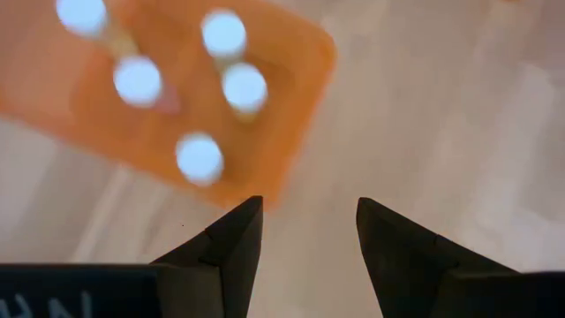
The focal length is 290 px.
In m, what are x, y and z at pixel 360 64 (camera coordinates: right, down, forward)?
(0.066, -0.085, 0.249)

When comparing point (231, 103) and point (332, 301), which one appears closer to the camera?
point (231, 103)

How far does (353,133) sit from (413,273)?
188 mm

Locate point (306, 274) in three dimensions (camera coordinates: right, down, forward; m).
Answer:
(0.018, 0.091, 0.233)

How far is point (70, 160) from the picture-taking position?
21.4 cm

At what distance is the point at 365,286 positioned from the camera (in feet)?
0.78

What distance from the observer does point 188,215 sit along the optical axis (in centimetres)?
22.3

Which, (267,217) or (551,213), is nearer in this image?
(267,217)

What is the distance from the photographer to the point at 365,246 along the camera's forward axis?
0.10 m

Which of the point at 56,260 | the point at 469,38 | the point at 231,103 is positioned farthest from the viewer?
the point at 469,38

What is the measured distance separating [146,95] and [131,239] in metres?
0.12

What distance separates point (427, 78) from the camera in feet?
0.84

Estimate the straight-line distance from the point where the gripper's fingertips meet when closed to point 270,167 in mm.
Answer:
126

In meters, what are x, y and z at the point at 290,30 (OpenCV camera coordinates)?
(0.004, -0.093, 0.202)

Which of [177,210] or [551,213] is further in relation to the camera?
[551,213]

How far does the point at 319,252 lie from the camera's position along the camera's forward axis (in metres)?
0.23

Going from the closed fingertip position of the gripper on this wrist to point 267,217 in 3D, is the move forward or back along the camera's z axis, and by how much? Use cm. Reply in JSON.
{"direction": "forward", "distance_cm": 12.1}

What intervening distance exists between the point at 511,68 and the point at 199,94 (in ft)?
0.95

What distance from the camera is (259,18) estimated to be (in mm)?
236

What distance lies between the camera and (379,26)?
0.25 meters

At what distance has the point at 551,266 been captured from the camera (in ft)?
0.86

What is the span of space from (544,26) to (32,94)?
17.83 inches

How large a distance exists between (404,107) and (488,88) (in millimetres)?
87

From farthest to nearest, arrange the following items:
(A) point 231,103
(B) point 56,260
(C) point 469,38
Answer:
(C) point 469,38 → (B) point 56,260 → (A) point 231,103

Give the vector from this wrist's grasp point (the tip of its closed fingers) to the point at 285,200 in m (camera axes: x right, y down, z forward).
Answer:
(-0.010, 0.013, 0.124)

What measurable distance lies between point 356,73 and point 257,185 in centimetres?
12.8

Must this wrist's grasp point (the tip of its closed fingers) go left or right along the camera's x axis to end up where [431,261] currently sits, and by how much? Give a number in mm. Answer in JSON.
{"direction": "right", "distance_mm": 21}
